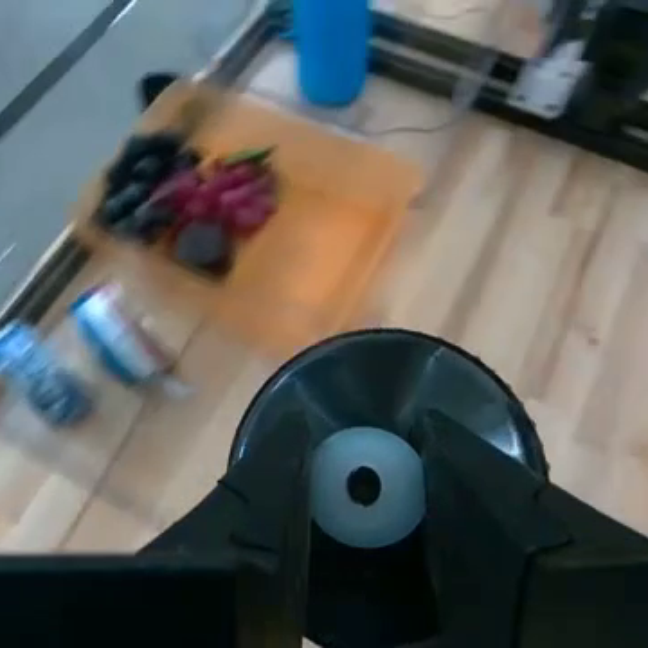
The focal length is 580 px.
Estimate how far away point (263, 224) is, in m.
0.552
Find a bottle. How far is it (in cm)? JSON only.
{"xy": [326, 44], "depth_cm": 54.8}
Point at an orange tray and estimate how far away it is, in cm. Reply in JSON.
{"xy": [285, 297], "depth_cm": 51.8}
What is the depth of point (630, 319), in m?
0.508
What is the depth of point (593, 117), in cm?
57.3
